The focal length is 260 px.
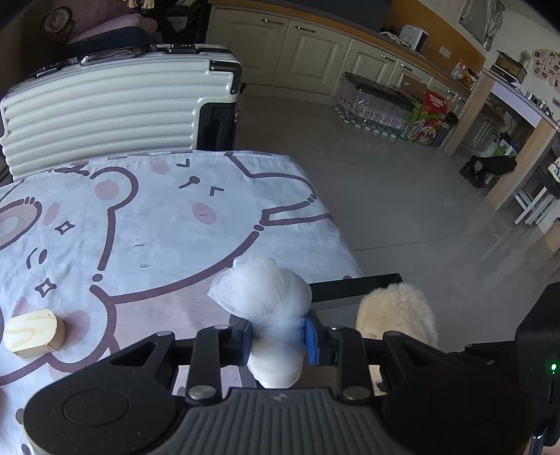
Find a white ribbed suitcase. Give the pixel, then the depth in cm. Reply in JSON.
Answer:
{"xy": [104, 104], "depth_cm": 30.7}

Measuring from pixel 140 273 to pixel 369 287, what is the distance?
27.6cm

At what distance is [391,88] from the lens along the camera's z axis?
1213 mm

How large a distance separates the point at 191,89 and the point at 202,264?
0.29 metres

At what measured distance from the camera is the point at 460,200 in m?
1.10

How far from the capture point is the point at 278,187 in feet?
1.46

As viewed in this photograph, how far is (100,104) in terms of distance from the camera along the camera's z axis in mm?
302

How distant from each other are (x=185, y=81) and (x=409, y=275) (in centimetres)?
68.9

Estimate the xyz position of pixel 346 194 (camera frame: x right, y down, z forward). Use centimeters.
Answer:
(21.5, -19.7, 80.0)

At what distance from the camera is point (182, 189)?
1.276ft

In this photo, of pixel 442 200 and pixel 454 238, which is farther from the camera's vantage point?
pixel 442 200

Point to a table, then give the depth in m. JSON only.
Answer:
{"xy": [146, 223], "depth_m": 0.333}

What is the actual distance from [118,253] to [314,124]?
3.508 ft

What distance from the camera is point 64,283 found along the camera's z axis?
247 millimetres

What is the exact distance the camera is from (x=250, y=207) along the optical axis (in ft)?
1.31

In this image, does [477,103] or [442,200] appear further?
[477,103]

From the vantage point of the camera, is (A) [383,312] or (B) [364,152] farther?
(B) [364,152]

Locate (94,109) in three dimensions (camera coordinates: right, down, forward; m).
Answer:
(-0.309, -0.246, 0.305)

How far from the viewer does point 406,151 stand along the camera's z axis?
123.8 centimetres
